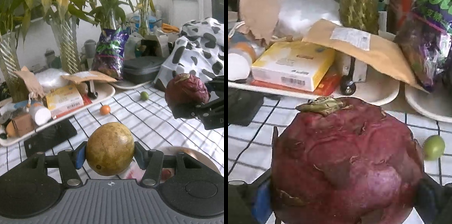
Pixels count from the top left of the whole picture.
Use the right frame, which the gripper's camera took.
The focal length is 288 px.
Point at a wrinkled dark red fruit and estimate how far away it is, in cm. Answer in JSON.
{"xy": [347, 176], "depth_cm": 9.5}
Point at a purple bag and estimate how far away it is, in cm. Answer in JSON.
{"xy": [449, 15], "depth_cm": 39.0}
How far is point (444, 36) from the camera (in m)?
0.399
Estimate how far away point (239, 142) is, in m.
0.340
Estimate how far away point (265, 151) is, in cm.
33.1
